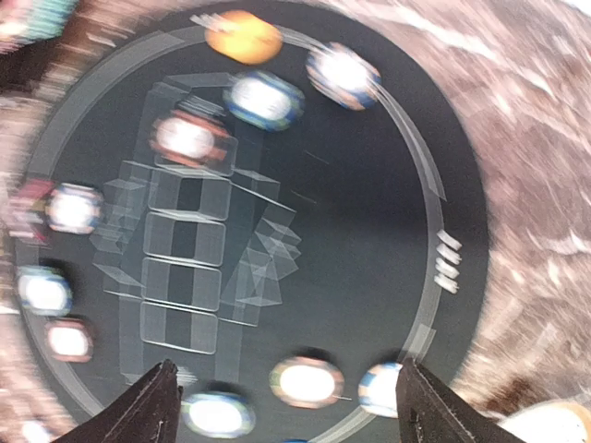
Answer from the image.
With respect to the gripper, is the orange disc at <249, 41> located on the left or on the right? left
In its own camera frame, must the tool tip rise or drop to point straight at the orange disc at <249, 41>? up
Give the along-axis distance from the fingertip plane to the orange disc at <249, 41>. about 23.4 centimeters
